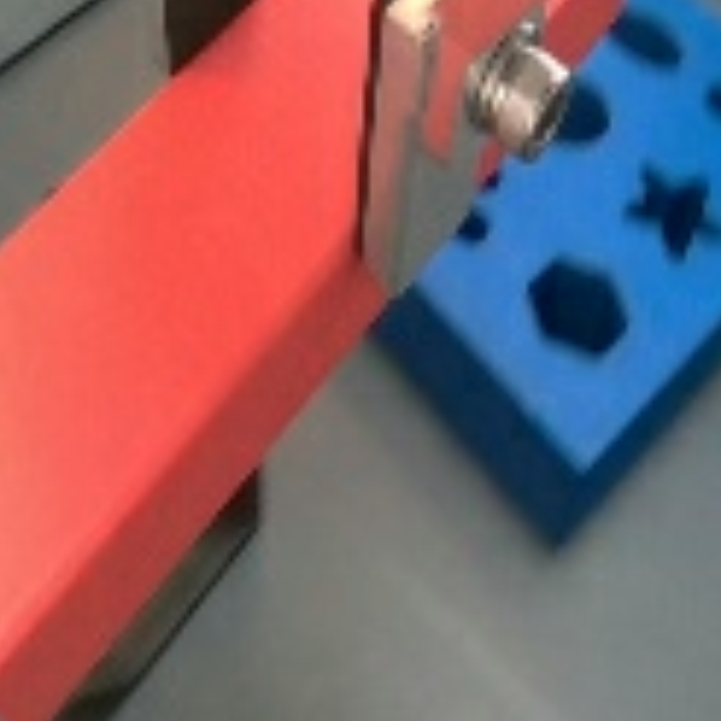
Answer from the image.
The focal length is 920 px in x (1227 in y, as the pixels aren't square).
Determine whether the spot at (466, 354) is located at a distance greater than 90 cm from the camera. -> nope
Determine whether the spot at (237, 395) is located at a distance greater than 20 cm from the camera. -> nope
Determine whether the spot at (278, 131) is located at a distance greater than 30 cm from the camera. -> nope
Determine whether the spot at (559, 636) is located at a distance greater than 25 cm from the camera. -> yep
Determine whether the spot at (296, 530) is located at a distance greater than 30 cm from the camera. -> yep
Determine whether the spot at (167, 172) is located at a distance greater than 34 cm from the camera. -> nope
